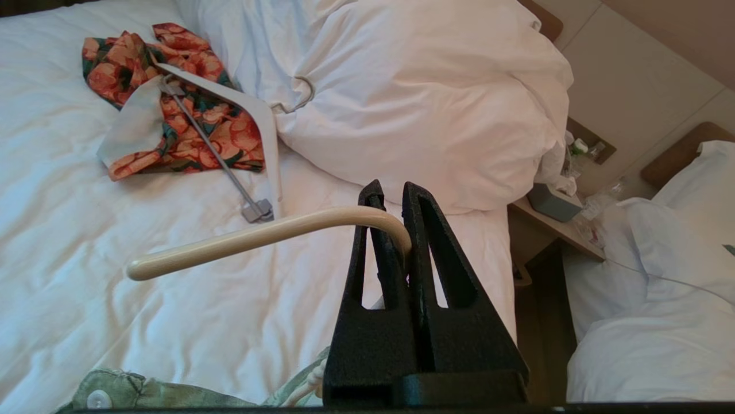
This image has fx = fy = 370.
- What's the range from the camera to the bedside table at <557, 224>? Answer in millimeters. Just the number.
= 1353
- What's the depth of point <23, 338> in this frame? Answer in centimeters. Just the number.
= 38.8
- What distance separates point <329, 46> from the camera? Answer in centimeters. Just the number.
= 73.2
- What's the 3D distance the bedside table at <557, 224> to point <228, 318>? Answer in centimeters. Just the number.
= 122.6
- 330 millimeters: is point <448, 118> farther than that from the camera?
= Yes.
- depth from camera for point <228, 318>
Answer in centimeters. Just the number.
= 50.2
